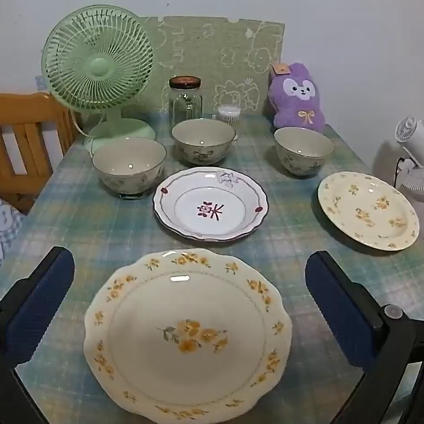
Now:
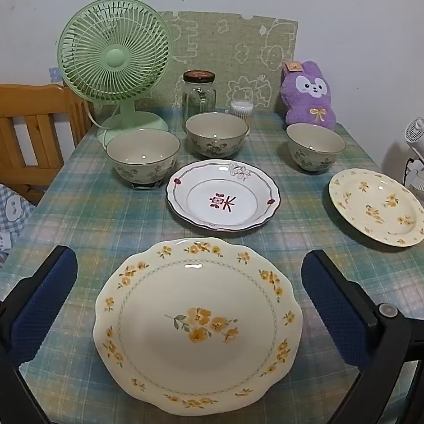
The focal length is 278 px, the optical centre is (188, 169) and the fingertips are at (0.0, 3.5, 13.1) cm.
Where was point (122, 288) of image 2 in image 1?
[111, 302]
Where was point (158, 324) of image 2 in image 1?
[148, 336]
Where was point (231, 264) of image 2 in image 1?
[219, 274]
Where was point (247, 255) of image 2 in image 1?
[235, 265]
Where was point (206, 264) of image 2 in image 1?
[194, 275]
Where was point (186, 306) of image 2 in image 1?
[176, 318]
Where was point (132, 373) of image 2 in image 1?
[123, 386]
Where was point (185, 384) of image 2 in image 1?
[176, 395]
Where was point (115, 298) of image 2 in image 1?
[104, 312]
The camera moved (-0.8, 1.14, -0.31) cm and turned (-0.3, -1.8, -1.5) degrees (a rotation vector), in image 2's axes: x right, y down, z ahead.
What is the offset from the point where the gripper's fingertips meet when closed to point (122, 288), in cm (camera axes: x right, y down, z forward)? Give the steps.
Match in image 1: (111, 302)
Lens distortion: too large to triangulate
Depth by eye ≈ 28.3 cm
Right of the camera ≈ -7.4 cm
Down from the camera ≈ 13.3 cm
From the fingertips = (right, down, depth) − fingertips = (-7.4, 13.3, 28.3) − (0.0, 3.5, 13.1) = (-7.4, 9.8, 15.2) cm
If I closed now, would that point be between the fingertips? no
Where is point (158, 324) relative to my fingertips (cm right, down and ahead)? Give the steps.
Match in image 1: (148, 336)
Lens distortion: too large to triangulate
Depth by eye ≈ 26.5 cm
Right of the camera ≈ -3.3 cm
Down from the camera ≈ 16.8 cm
From the fingertips = (right, down, depth) − fingertips = (-3.3, 16.8, 26.5) − (0.0, 3.5, 13.1) = (-3.3, 13.3, 13.4) cm
If I closed now, would that point be between the fingertips? no
